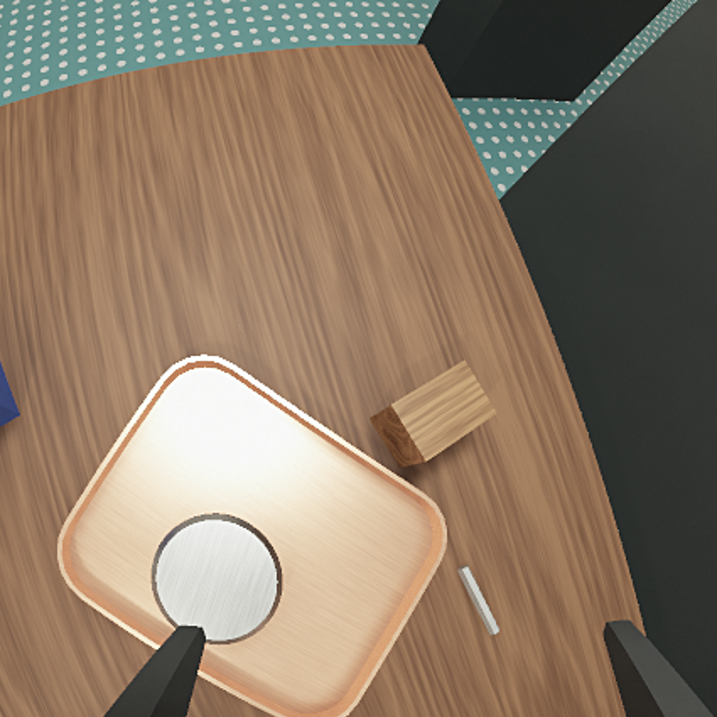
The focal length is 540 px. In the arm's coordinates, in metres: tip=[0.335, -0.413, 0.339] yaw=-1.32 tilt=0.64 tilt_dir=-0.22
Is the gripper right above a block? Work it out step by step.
Block: pixel (434, 415)
Going straight down, the gripper lands at: (280, 549)
Offset right in the image ~ 0.095 m
Offset up in the image ~ 0.090 m
Image right, in the arm's axes = (cos(yaw), sin(yaw)) = (cos(-1.32), sin(-1.32)) = (0.248, -0.969)
Image up, in the arm's axes = (-sin(yaw), cos(yaw)) = (0.969, 0.248)
Move = offset right * image right + offset up * image up = 0.095 * (0.248, -0.969) + 0.090 * (0.969, 0.248) = (0.111, -0.070) m
Target = tip + move = (0.335, -0.413) + (0.111, -0.070) = (0.446, -0.483) m
Length of the move = sqrt(0.111**2 + (-0.070)**2) = 0.131 m
Lined up (within 0.02 m)? 0.131 >= 0.02, so no
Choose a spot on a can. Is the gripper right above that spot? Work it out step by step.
Can: pixel (216, 577)
Going straight down, the gripper lands at: (280, 549)
Offset right in the image ~ -0.044 m
Offset up in the image ~ -0.016 m
Image right, in the arm's axes = (cos(yaw), sin(yaw)) = (cos(-1.32), sin(-1.32)) = (0.248, -0.969)
Image up, in the arm's axes = (-sin(yaw), cos(yaw)) = (0.969, 0.248)
Move = offset right * image right + offset up * image up = -0.044 * (0.248, -0.969) + (-0.016) * (0.969, 0.248) = (-0.026, 0.039) m
Target = tip + move = (0.335, -0.413) + (-0.026, 0.039) = (0.309, -0.374) m
Length of the move = sqrt((-0.026)**2 + 0.039**2) = 0.047 m
Lined up (within 0.02 m)? 0.047 >= 0.02, so no
